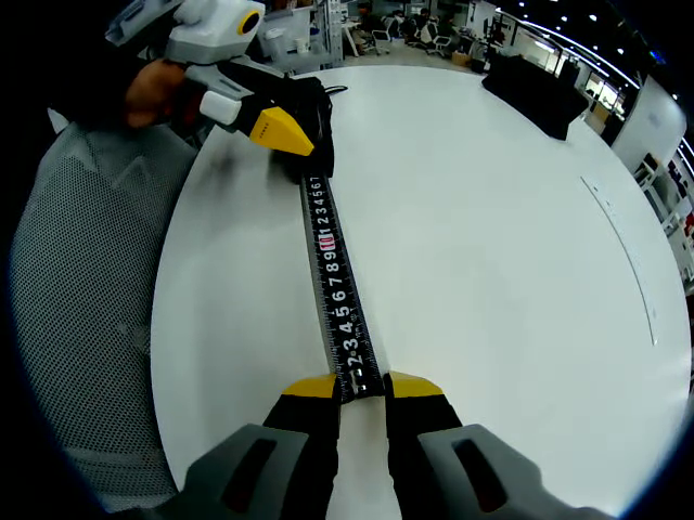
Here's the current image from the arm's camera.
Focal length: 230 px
[request] Is point x=330, y=296 nearer the camera than point x=408, y=176, or is it the reverse?
[reply] point x=330, y=296
[request] Between point x=338, y=224 and point x=371, y=436, which is further from where the shot was taken?
[reply] point x=338, y=224
[request] Estimate the distance from the camera to point x=319, y=206. (Unit: inches) Digits only.
[reply] 6.6
[request] Can you measure point x=330, y=296 to point x=319, y=206, in inches? Digits only.
[reply] 2.9
[request] Give me the range from the camera to point x=269, y=274. (Unit: inches) Digits only.
[reply] 6.3
